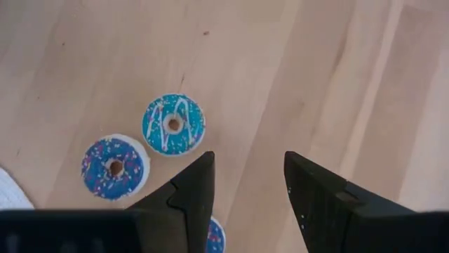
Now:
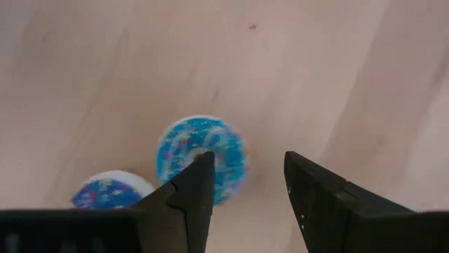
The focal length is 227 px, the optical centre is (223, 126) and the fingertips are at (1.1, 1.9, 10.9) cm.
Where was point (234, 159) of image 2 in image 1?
[194, 120]
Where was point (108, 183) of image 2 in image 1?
[111, 140]
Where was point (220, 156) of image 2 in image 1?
[184, 118]
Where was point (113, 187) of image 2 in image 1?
[114, 143]
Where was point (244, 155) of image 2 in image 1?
[201, 117]
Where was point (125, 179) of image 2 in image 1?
[122, 138]
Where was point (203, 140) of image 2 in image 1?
[173, 108]
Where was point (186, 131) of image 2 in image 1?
[162, 103]
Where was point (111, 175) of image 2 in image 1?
[113, 136]
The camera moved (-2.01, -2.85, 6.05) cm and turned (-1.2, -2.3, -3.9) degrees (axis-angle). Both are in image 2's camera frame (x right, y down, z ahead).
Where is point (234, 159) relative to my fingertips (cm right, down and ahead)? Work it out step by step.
Match in image 1: (194, 120)
Lens distortion: small
With the camera's turn undone = (194, 120) rotated by (1.2, 2.3, 3.9) degrees = (204, 114)
Shift in y = 114 - 159 = -45 px
Pixels from centre = 114 - 126 = -12 px
Depth = (focal length * move down - pixels from centre * move ahead) / shift = (227 * (-2.85) - (-12) * 6.05) / (-45) = (-646.95 - (-72.6)) / (-45) = -574.35 / (-45) = 12.8 cm
Right of the camera = (x - centre x) * depth / focal length = (234 - 223) * 12.8 / 227 = 0.6 cm
Down from the camera = (y - centre y) * depth / focal length = (159 - 126) * 12.8 / 227 = 1.9 cm
Offset = (right, down, depth) - fingertips = (0.6, 1.9, 12.8) - (1.1, 1.9, 10.9) = (-0.5, 0.0, 1.9) cm
If I closed now, would that point be between the fingertips? no
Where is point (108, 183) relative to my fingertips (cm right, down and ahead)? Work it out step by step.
Match in image 1: (111, 140)
Lens distortion: small
With the camera's turn undone = (111, 140) rotated by (1.2, 2.3, 3.9) degrees = (122, 128)
Shift in y = 128 - 183 = -55 px
Pixels from centre = 128 - 126 = 2 px
Depth = (focal length * move down - pixels from centre * move ahead) / shift = (227 * (-2.85) - 2 * 6.05) / (-55) = (-646.95 - 12.1) / (-55) = -659.05 / (-55) = 12.0 cm
Right of the camera = (x - centre x) * depth / focal length = (108 - 223) * 12.0 / 227 = -6.1 cm
Down from the camera = (y - centre y) * depth / focal length = (183 - 126) * 12.0 / 227 = 3.0 cm
Offset = (right, down, depth) - fingertips = (-6.1, 3.0, 12.0) - (1.1, 1.9, 10.9) = (-7.2, 1.1, 1.1) cm
If I closed now, would that point be between the fingertips? no
